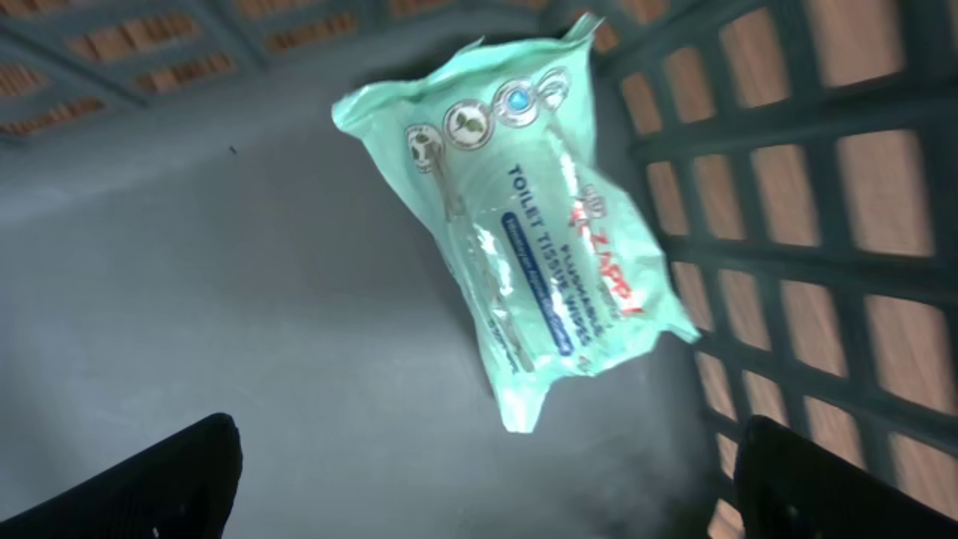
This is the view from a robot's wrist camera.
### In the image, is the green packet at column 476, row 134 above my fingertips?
yes

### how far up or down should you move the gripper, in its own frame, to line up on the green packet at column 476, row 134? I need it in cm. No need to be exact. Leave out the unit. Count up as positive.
5

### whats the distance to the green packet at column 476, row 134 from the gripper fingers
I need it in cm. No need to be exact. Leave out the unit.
9

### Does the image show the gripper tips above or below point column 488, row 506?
above

